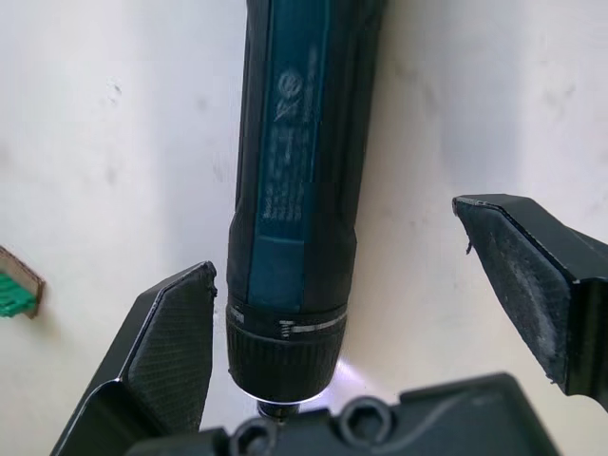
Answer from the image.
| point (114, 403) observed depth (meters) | 0.06 |
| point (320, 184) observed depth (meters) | 0.09 |
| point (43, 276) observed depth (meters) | 0.15 |
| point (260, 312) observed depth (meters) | 0.10 |
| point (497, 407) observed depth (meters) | 0.05 |
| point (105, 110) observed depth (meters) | 0.13 |
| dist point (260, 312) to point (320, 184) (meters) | 0.04 |
